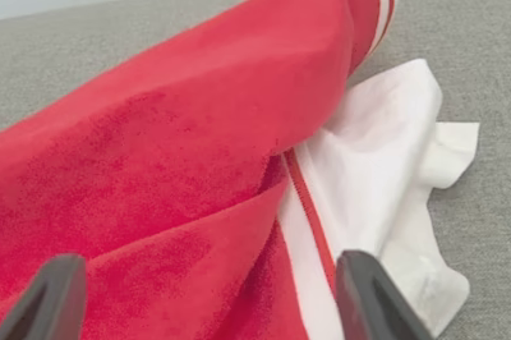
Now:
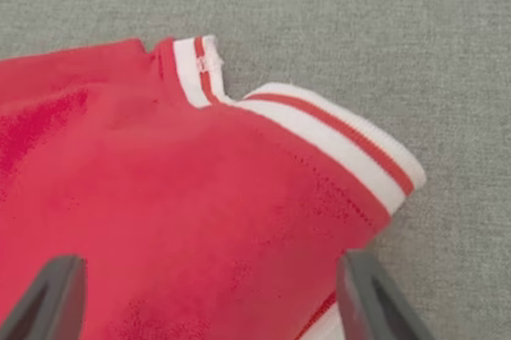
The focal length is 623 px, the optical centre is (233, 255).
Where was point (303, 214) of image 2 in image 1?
[210, 37]
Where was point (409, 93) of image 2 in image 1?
hidden
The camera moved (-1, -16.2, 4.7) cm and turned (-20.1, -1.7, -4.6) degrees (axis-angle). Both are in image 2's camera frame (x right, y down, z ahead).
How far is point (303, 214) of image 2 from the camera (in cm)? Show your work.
Same point in image 1: (210, 37)
Lens distortion: small
Corrected for the turn = (210, 37) rotated by (20.1, 1.7, 4.6) degrees = (257, -257)
Disparity in y = -257 - 214 = -471 px
Pixels from centre = -257 - 255 = -512 px
Depth = (focal length * move down - pixels from centre * move ahead) / disparity = (623 * (-16.2) - (-512) * 4.7) / (-471) = (-10092.6 - (-2406.4)) / (-471) = -7686.2 / (-471) = 16.3 cm
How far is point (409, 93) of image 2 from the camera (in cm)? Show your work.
Same point in image 1: hidden, so can't triangulate
Estimated depth ~ 22.1 cm
